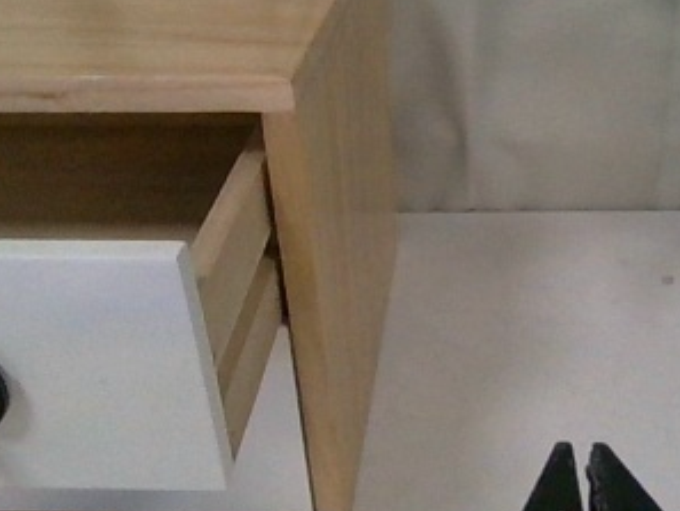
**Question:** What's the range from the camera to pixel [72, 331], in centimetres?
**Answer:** About 24.0 cm.

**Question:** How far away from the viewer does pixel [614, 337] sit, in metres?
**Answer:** About 0.508 m.

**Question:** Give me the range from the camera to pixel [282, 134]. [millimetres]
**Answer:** About 297 mm.

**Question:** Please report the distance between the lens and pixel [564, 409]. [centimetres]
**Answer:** About 46.1 cm.

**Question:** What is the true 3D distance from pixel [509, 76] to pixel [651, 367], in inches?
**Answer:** About 8.4 in.

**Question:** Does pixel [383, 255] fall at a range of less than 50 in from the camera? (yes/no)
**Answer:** Yes.

